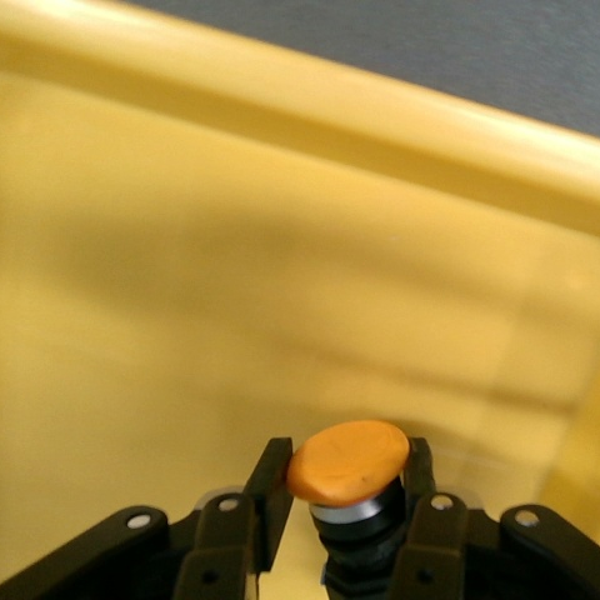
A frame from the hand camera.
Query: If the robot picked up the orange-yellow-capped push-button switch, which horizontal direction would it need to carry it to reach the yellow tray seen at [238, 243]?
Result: Left.
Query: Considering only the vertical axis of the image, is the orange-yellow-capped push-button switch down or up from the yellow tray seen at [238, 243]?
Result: Down.
